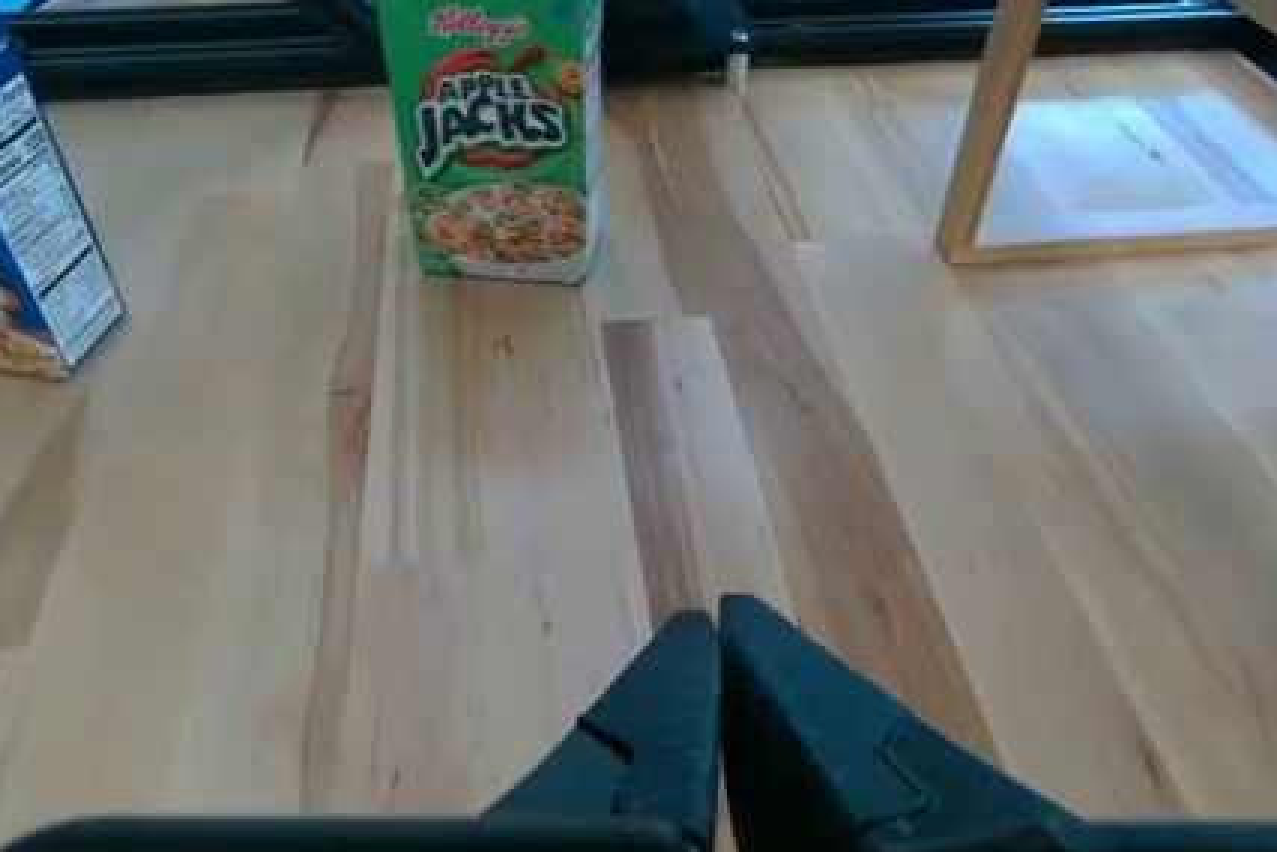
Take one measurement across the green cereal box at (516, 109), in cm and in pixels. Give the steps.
Real span ≈ 7.7 cm
Edge pixels: (393, 109), (599, 109)
Span in the image = 599 - 393 = 206 px
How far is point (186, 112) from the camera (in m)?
0.512
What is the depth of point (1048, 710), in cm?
27.2
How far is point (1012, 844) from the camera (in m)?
0.041
